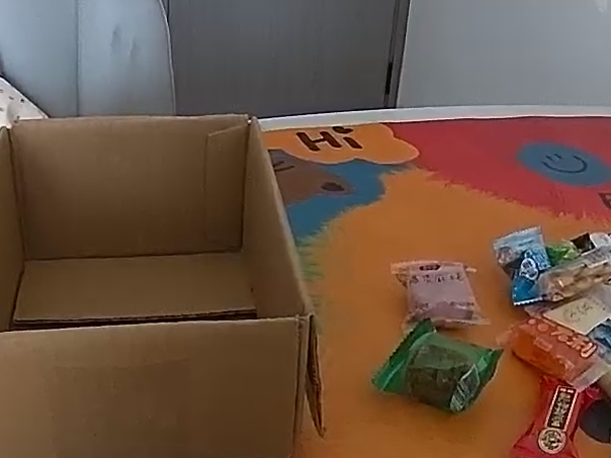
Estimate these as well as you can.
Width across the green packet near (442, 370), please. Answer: Approx. 3.6 centimeters.
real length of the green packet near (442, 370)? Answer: Approx. 5.1 centimeters.
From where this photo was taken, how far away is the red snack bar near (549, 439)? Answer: Approx. 36.2 centimeters.
